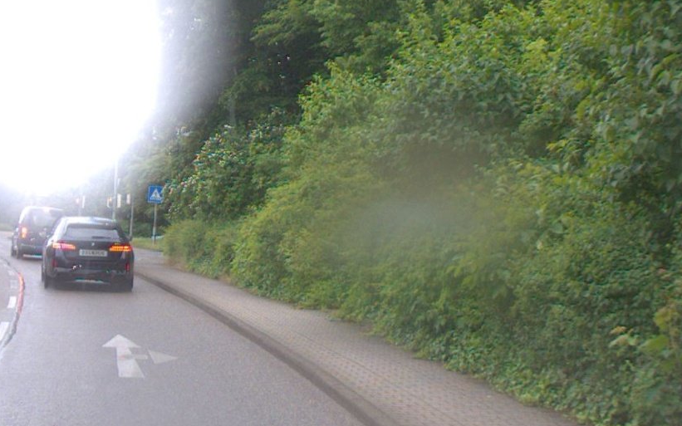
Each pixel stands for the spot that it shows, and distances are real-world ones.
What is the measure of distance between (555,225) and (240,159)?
26401mm

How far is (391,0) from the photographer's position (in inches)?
1298

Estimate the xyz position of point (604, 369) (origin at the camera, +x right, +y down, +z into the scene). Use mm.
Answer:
(2011, 1147, 10458)

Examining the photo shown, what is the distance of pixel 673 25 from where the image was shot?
9.85m

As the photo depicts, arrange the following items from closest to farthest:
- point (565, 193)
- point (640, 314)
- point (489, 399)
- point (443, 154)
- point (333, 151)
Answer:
1. point (640, 314)
2. point (489, 399)
3. point (565, 193)
4. point (443, 154)
5. point (333, 151)

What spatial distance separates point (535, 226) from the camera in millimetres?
12836

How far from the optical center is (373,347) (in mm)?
15592

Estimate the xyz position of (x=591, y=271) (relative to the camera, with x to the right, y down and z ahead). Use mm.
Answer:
(1962, 433, 10718)

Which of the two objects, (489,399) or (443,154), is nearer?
(489,399)

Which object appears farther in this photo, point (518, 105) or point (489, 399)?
point (518, 105)

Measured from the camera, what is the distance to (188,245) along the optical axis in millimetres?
42987

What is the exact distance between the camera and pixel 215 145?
40.0 metres

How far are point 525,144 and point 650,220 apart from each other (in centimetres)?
536

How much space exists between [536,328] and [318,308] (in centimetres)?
1035

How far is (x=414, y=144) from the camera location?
15.8m

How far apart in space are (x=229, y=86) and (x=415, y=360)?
105 ft

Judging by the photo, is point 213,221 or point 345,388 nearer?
point 345,388

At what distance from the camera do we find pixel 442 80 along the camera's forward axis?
16.3 m

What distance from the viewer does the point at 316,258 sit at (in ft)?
78.7

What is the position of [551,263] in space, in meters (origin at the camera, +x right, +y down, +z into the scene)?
(1.83, 0.42, 11.83)

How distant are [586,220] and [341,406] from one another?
2852mm

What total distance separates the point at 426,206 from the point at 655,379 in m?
6.94

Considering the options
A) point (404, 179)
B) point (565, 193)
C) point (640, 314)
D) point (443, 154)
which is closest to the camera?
point (640, 314)
